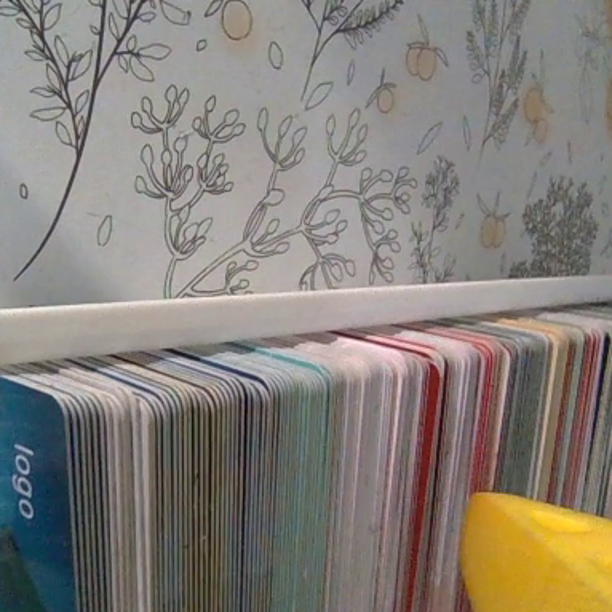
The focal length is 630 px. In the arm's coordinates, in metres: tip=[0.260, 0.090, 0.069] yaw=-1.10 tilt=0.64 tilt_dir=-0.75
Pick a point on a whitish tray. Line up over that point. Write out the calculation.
Whitish tray: at (181, 323)
Where the gripper would land: (216, 521)
Gap right in the image ≈ 0.005 m (measured parallel to the ground, though from here the point appears left of the landing spot)
Gap up in the image ≈ 0.027 m
Image right, in the arm's axes = (cos(yaw), sin(yaw)) = (cos(-1.10), sin(-1.10)) = (0.454, -0.891)
Image up, in the arm's axes = (-sin(yaw), cos(yaw)) = (0.891, 0.454)
Move = gap right · image right + gap up · image up = 0.005 · (0.454, -0.891) + 0.027 · (0.891, 0.454) = (0.026, 0.008) m
New position = tip + move = (0.260, 0.090) + (0.026, 0.008) = (0.286, 0.098) m
Length of the move = √(0.026² + 0.008²) = 0.027 m
Already lined up (within 0.02 m)? 0.027 ≥ 0.02, so no
